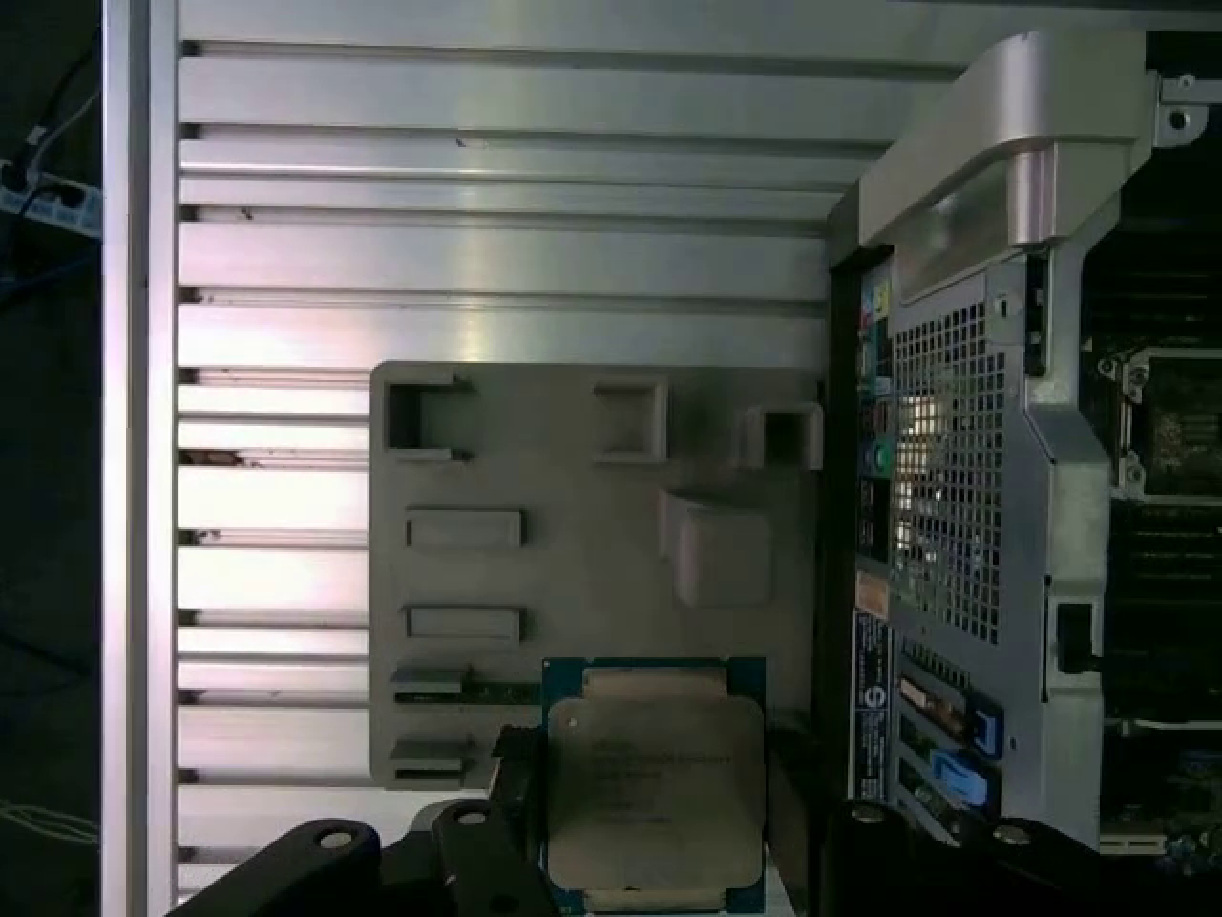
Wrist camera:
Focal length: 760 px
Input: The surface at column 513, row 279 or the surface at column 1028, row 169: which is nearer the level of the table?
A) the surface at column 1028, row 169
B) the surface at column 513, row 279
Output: B) the surface at column 513, row 279
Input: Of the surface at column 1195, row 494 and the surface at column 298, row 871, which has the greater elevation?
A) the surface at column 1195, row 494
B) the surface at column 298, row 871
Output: B) the surface at column 298, row 871
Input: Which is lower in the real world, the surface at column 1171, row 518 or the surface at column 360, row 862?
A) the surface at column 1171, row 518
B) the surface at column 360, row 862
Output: A) the surface at column 1171, row 518
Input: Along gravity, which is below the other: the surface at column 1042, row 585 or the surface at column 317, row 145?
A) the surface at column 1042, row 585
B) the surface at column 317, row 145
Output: B) the surface at column 317, row 145
